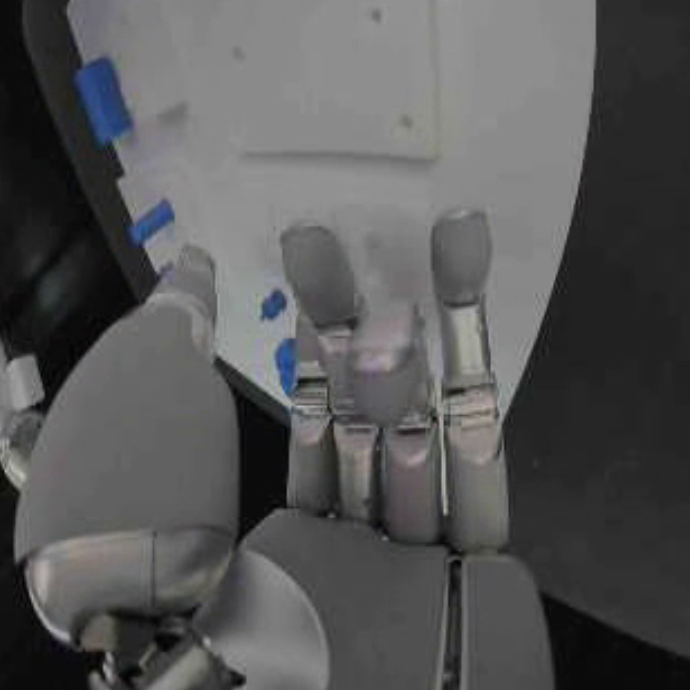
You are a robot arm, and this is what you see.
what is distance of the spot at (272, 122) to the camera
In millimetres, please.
Around 134 millimetres
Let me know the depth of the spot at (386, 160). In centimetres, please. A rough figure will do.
Around 12 centimetres
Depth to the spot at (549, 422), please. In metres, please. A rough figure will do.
Around 0.15 metres
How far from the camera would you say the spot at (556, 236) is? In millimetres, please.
Around 106 millimetres
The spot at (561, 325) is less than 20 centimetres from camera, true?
Yes
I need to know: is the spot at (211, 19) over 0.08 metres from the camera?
Yes
